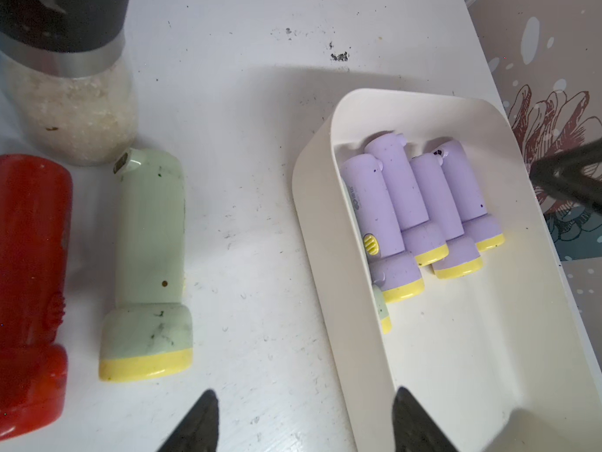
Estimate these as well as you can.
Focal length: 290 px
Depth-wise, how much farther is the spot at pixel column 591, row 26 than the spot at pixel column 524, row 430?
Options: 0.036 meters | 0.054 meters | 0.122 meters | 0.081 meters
0.122 meters
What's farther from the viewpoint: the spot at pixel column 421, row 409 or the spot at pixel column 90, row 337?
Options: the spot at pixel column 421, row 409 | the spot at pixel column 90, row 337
the spot at pixel column 90, row 337
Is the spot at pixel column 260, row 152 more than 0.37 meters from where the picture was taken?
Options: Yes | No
No
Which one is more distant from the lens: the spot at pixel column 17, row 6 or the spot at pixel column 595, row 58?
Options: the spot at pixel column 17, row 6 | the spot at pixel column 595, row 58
the spot at pixel column 595, row 58
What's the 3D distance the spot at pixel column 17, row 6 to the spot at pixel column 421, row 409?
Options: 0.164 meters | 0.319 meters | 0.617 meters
0.164 meters
